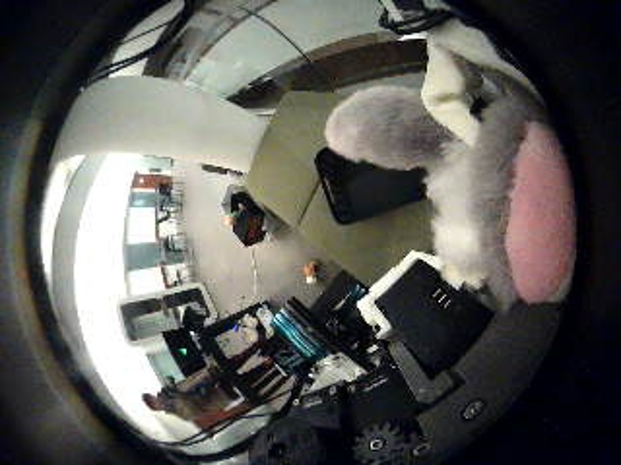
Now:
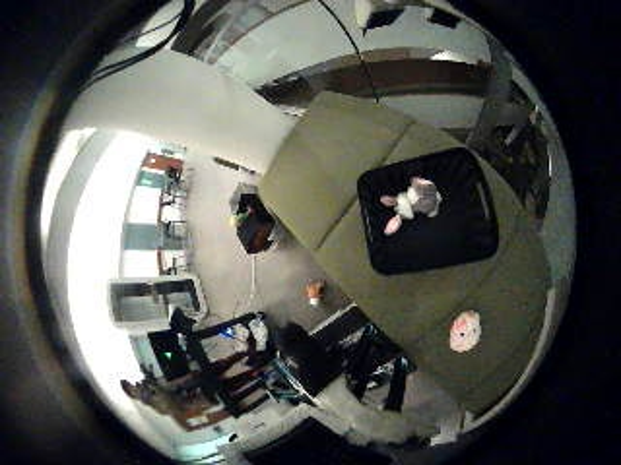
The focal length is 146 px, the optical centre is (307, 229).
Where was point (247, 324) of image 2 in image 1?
[255, 313]
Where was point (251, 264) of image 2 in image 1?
[250, 259]
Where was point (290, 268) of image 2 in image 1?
[285, 254]
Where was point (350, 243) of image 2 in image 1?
[324, 212]
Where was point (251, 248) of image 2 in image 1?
[248, 241]
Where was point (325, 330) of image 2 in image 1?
[321, 300]
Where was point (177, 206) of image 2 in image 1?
[173, 220]
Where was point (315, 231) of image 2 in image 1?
[296, 210]
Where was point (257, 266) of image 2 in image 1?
[256, 259]
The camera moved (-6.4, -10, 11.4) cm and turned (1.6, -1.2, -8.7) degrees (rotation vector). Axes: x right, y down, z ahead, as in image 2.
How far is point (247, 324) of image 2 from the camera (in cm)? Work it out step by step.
Same point in image 1: (255, 313)
Lens distortion: too large to triangulate
Depth by eye: about 119.7 cm
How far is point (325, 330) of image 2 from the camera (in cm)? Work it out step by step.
Same point in image 1: (321, 300)
Lens distortion: too large to triangulate
Depth by eye: about 69.9 cm
